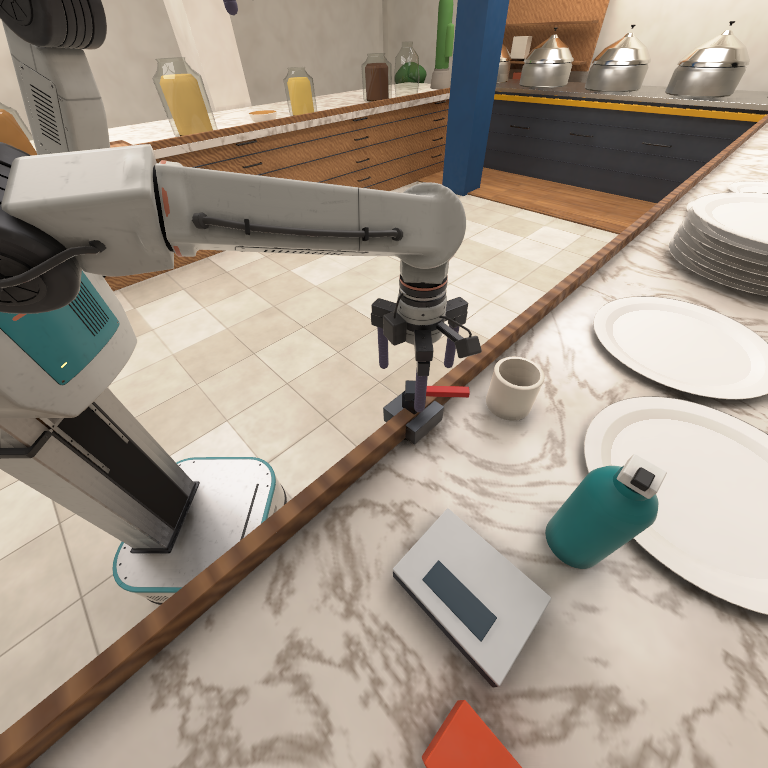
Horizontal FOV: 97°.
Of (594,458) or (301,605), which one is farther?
(594,458)

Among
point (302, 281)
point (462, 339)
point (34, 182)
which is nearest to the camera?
point (34, 182)

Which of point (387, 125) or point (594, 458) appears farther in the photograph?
point (387, 125)

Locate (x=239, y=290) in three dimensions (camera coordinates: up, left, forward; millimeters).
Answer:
(787, 1217, 2840)

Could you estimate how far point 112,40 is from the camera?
417.9 centimetres

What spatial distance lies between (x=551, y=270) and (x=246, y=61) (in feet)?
19.07

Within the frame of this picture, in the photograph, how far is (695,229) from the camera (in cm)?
110.7

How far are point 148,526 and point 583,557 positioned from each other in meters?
1.21

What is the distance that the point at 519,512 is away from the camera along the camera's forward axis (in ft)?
1.91

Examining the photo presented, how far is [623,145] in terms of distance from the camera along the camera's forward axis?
3.77 m

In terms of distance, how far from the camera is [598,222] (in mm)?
3518

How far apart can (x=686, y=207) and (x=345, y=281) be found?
217.7 cm

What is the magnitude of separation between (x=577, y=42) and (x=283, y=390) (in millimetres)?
6059

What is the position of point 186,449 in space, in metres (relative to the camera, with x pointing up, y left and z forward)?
(-0.341, 1.030, 1.758)

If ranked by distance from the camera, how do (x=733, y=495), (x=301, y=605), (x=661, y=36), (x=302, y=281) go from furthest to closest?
(x=661, y=36) > (x=302, y=281) > (x=733, y=495) > (x=301, y=605)

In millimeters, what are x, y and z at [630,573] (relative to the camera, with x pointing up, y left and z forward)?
(-288, -375, 513)

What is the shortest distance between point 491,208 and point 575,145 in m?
1.37

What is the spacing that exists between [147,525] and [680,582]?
1.32 m

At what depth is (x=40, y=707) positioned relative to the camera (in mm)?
393

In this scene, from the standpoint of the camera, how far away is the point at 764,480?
23.75 inches

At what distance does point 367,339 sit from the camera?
2337 mm

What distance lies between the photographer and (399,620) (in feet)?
1.58

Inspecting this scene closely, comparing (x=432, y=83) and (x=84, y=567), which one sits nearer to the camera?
(x=84, y=567)
